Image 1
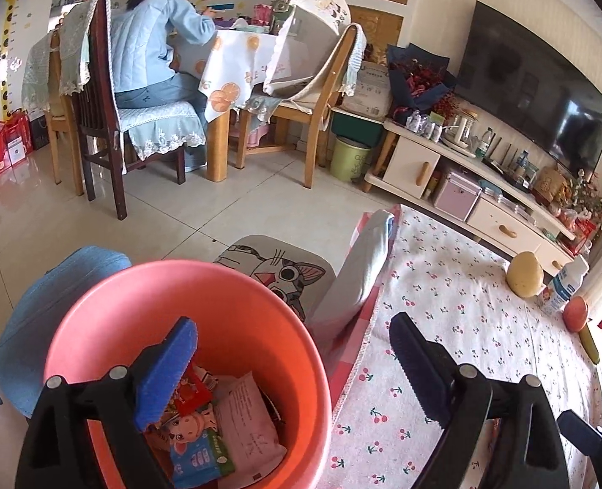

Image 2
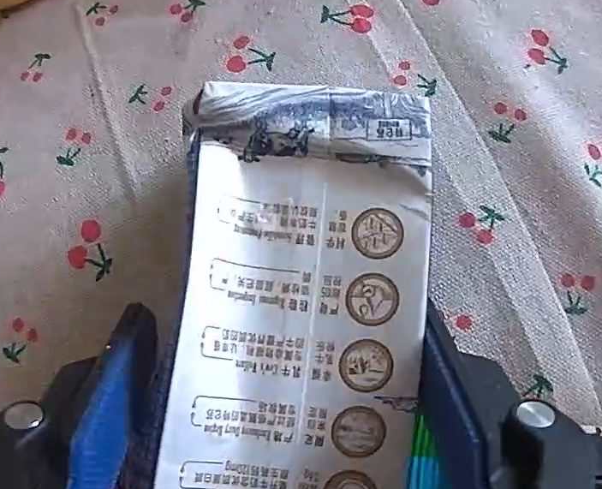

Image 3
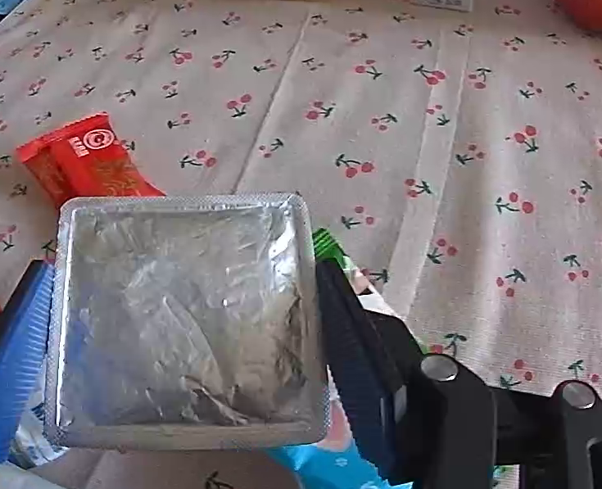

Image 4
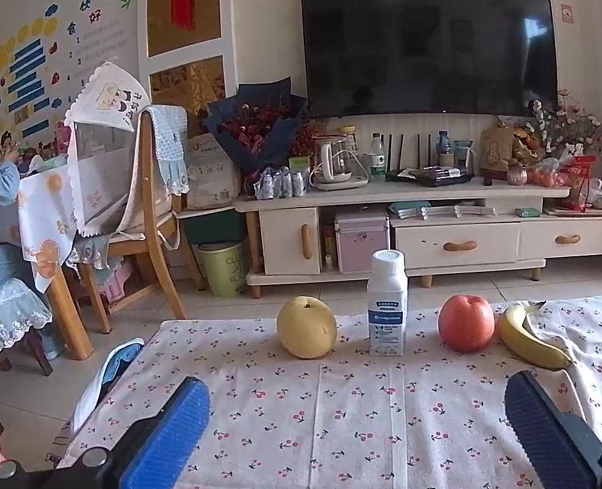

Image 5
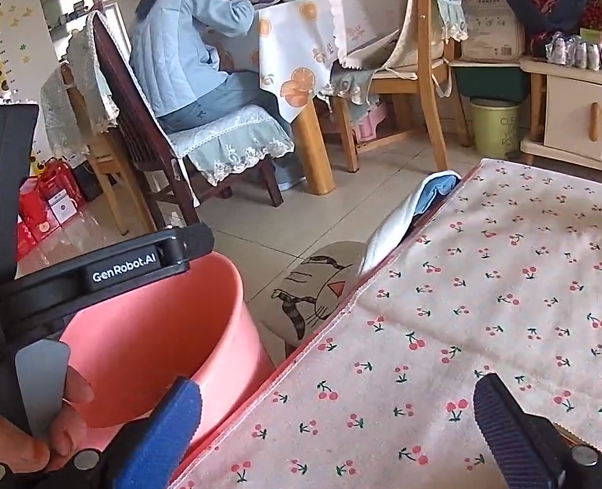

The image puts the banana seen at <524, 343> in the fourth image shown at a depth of 389 millimetres.
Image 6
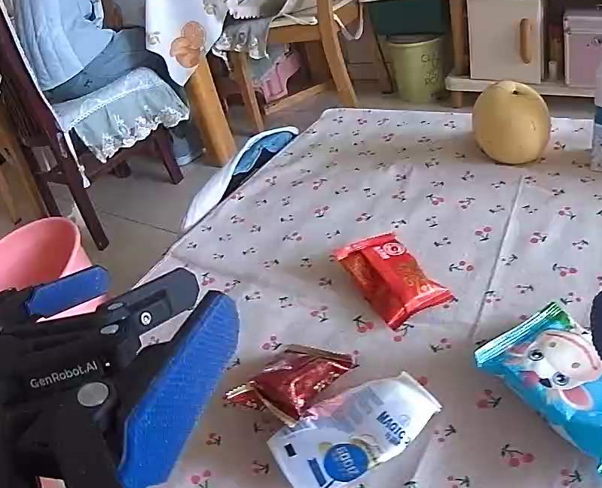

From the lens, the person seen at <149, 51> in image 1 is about 653 millimetres away.
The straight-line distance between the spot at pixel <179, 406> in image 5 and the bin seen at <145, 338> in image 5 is 321 millimetres.
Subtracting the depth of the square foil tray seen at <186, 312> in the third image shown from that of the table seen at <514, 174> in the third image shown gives 113 millimetres.
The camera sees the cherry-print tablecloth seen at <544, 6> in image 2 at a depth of 155 millimetres.
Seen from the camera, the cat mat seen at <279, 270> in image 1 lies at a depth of 549 millimetres.
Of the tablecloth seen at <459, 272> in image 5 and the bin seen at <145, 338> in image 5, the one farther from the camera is the bin.
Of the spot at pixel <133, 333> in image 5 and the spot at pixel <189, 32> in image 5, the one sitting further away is the spot at pixel <189, 32> in image 5.
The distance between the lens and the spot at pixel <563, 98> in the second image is 146 millimetres.
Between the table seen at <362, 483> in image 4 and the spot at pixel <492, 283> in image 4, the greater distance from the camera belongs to the spot at pixel <492, 283> in image 4.
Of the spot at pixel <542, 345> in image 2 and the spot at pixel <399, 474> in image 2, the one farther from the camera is the spot at pixel <542, 345> in image 2.
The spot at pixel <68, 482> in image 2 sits 69 millimetres from the camera.
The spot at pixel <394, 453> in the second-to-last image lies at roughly 195 millimetres from the camera.
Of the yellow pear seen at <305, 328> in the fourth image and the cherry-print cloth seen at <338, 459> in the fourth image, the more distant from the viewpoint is the yellow pear.
